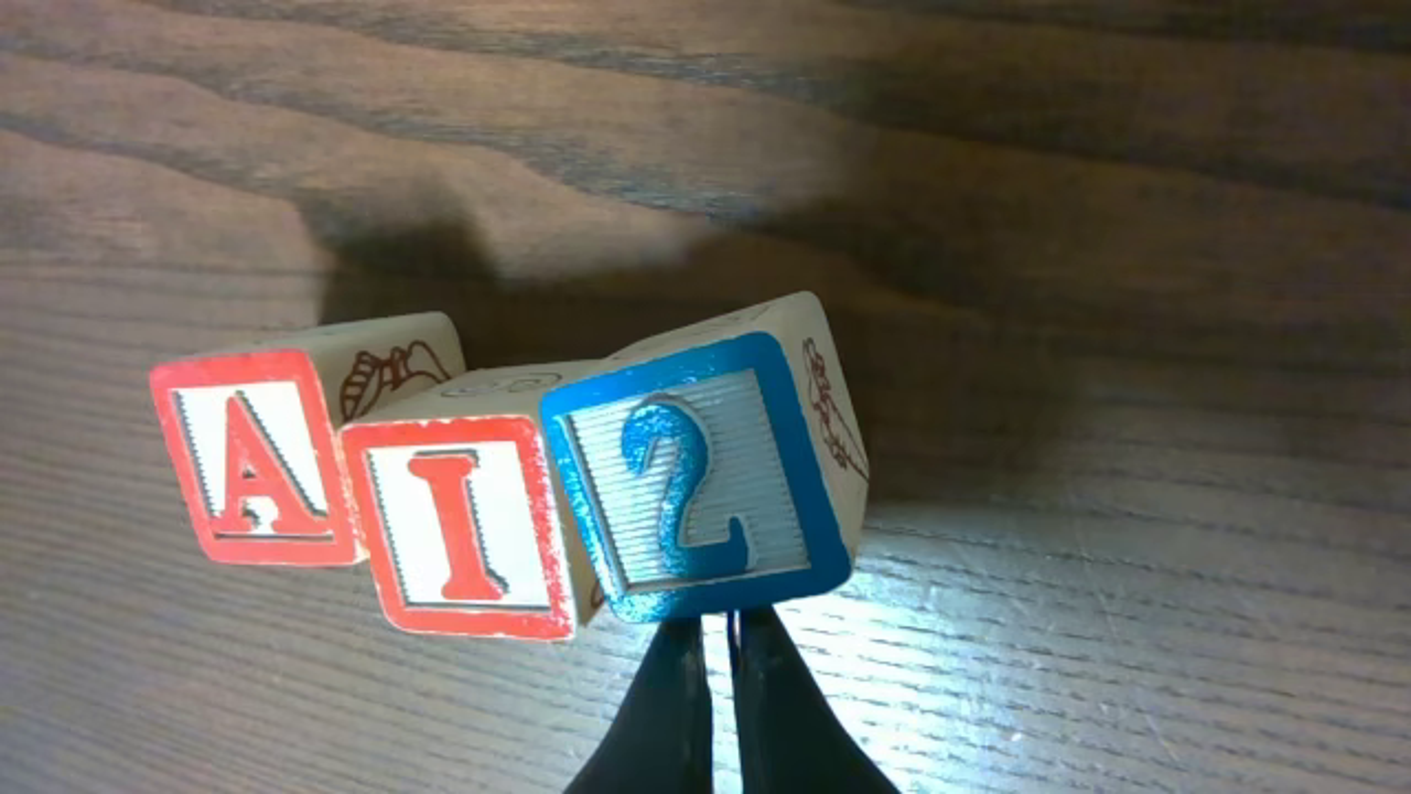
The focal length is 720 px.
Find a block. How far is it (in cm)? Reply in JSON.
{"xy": [256, 400], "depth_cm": 9.3}
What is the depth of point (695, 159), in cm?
9.9
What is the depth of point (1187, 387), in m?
0.09
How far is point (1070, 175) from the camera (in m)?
0.09
